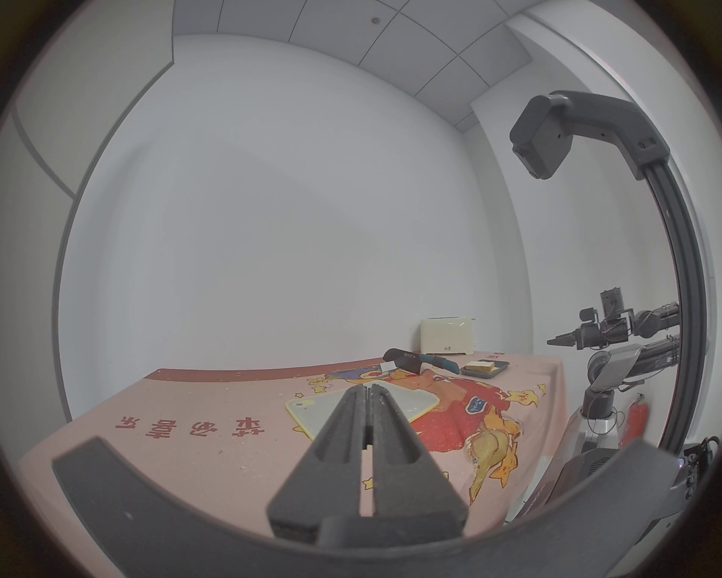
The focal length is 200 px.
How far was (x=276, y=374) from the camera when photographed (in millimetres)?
478

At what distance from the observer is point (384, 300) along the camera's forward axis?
0.834 m

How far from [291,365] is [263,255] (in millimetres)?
385

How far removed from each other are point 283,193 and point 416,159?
0.924m

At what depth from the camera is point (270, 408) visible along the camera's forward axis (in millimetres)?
285

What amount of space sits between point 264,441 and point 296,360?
0.444 m

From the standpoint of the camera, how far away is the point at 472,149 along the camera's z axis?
63.84 inches

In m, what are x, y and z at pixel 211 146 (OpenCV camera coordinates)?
(-0.599, -0.562, 0.538)

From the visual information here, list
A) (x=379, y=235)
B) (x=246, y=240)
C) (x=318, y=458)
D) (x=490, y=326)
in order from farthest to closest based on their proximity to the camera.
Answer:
(x=490, y=326)
(x=379, y=235)
(x=246, y=240)
(x=318, y=458)

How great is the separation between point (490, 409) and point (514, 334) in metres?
1.445

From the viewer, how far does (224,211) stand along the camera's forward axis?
0.561m

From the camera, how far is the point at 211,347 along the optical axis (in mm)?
497

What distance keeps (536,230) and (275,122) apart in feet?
5.456

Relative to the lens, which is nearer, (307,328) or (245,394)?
(245,394)

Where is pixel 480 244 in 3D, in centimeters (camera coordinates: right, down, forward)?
(88.4, -33.9, 133.6)

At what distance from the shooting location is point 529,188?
1.047 meters

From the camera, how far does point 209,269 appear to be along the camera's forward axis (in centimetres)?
52.3

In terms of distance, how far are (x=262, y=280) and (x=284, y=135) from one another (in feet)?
2.155

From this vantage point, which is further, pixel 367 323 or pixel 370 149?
pixel 370 149

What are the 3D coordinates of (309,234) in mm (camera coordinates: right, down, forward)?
(-203, -204, 706)

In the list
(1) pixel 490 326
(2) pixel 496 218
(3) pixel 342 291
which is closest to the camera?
(3) pixel 342 291

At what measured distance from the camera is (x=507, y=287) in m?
1.372
